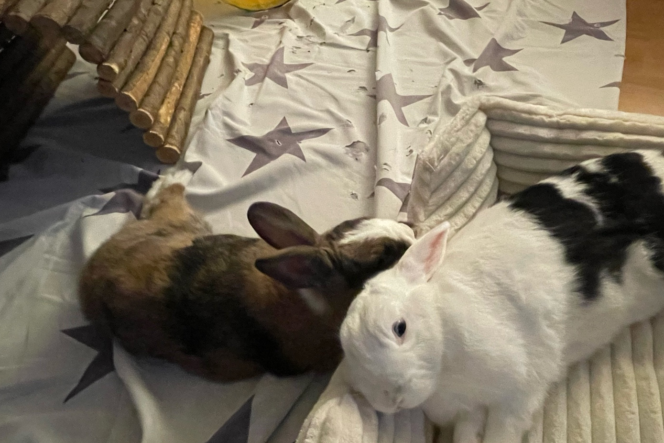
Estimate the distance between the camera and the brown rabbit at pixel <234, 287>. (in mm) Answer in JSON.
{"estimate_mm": 677}

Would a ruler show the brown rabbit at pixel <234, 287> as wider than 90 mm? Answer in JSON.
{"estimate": true}

